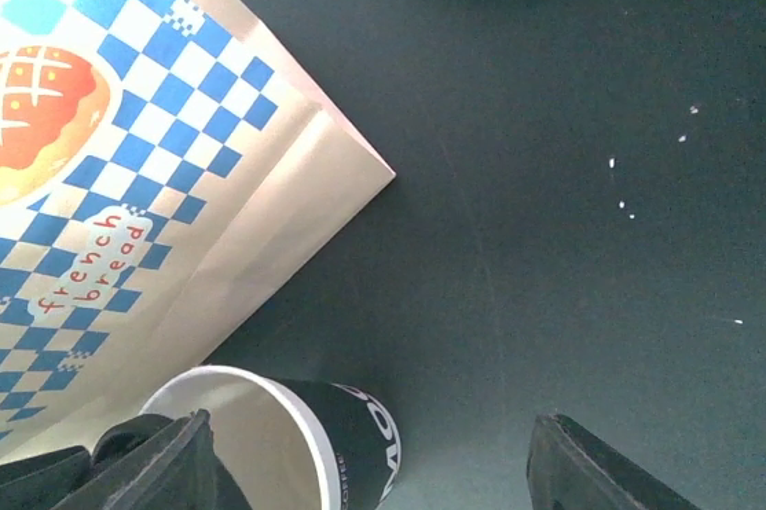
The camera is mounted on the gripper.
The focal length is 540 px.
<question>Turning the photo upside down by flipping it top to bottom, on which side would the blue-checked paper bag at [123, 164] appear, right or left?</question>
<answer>left</answer>
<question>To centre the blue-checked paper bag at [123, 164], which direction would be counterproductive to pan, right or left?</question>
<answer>right</answer>
